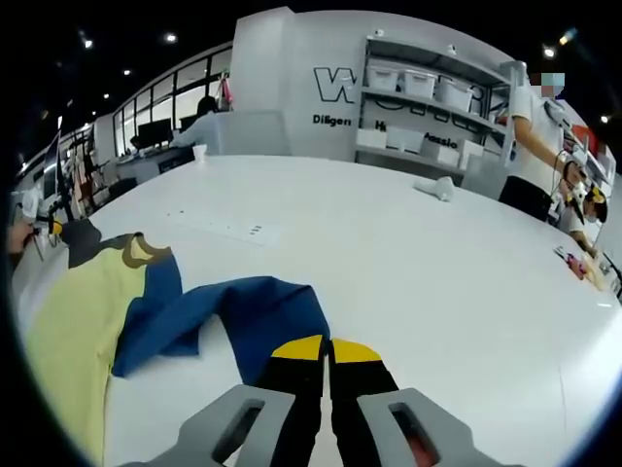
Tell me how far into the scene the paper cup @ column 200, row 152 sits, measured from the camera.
73.0 centimetres
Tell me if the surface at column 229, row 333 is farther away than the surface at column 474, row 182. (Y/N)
N
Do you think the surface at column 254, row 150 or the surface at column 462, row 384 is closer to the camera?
the surface at column 462, row 384
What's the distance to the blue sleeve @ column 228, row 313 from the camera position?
17.5 centimetres
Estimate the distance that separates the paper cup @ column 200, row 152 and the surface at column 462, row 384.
104.4 centimetres
